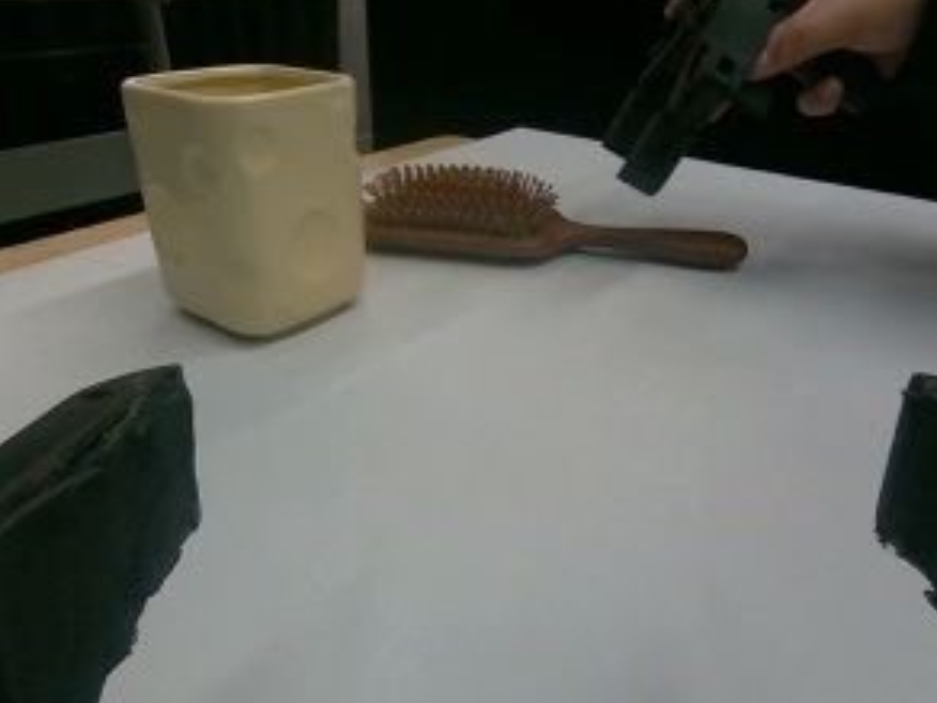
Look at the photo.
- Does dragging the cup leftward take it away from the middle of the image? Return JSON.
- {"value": "yes"}
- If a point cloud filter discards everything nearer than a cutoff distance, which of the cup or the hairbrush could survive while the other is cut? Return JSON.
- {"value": "the hairbrush"}
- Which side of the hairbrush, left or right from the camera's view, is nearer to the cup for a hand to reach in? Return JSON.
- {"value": "left"}
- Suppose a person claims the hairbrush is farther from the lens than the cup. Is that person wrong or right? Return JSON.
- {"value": "right"}
